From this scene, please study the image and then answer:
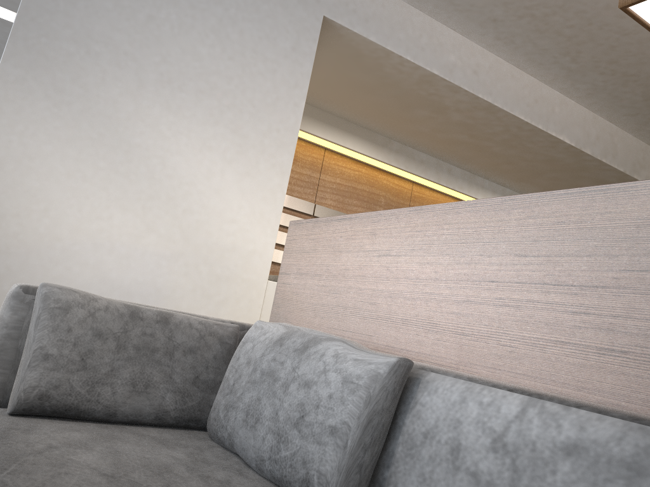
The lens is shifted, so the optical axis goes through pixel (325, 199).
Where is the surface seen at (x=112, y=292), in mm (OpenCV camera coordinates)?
(-832, 363, 2199)

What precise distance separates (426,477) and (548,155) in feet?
11.9

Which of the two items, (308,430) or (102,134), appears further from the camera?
(102,134)

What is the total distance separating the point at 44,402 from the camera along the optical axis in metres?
1.27

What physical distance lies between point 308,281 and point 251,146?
3.13ft

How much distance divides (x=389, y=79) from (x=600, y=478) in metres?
2.91

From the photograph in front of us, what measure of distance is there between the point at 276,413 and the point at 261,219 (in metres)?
1.47

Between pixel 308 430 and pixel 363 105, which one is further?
pixel 363 105

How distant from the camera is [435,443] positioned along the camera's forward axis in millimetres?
958

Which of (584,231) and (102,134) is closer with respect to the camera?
(584,231)

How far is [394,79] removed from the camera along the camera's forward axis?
3.41 metres

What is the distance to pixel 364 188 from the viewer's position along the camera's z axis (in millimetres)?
4492

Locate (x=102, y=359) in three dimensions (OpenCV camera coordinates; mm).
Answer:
(-541, 389, 1366)

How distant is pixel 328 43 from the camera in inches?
123

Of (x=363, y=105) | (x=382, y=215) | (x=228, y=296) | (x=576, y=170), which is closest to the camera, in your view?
(x=382, y=215)

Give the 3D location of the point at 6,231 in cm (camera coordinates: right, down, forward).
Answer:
(-115, 11, 203)

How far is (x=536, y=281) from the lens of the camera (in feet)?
3.59

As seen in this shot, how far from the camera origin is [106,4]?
7.50ft

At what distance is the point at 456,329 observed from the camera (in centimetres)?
123

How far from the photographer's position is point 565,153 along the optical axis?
403 centimetres

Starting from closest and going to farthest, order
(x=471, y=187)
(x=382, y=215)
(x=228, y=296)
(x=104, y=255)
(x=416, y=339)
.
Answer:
(x=416, y=339) < (x=382, y=215) < (x=104, y=255) < (x=228, y=296) < (x=471, y=187)

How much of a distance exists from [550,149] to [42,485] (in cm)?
385

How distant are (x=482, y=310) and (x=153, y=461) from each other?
73 centimetres
